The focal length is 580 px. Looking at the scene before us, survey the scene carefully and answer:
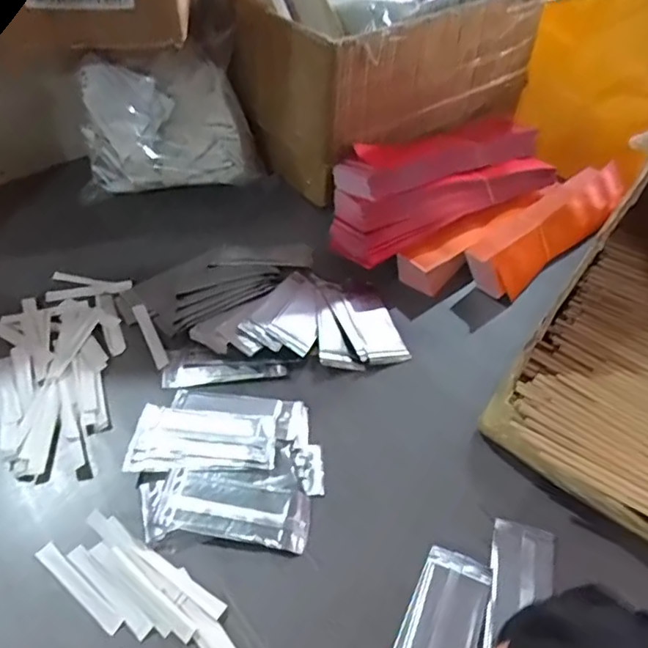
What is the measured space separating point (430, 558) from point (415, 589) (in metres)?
0.026

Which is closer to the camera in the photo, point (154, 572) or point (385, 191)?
point (154, 572)

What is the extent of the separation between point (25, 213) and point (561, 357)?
0.649m

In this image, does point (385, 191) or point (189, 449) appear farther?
point (385, 191)

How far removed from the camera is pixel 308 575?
445 millimetres

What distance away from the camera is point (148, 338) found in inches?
23.57

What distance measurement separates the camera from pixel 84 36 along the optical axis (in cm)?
63.6

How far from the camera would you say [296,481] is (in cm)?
48.4

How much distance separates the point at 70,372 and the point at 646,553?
53.0 cm

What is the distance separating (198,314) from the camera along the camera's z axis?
23.82 inches

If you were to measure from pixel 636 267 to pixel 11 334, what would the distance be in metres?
0.661

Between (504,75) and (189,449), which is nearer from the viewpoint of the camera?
(189,449)

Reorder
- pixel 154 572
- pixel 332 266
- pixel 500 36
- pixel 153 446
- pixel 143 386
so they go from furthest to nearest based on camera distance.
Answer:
pixel 500 36
pixel 332 266
pixel 143 386
pixel 153 446
pixel 154 572

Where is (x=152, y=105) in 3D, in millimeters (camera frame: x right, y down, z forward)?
(-211, -268, 710)

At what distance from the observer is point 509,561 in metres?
0.454

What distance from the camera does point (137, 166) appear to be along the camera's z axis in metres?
0.722

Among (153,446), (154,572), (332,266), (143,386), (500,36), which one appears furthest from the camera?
(500,36)

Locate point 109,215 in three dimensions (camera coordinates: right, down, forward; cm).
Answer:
(-28.3, -14.3, 76.3)

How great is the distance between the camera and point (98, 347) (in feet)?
1.916

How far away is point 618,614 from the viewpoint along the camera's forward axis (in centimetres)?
33.5

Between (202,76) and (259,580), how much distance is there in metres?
0.587

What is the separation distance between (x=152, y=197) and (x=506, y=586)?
0.623 metres

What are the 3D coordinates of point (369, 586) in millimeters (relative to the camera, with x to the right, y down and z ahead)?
(35, 202, 445)
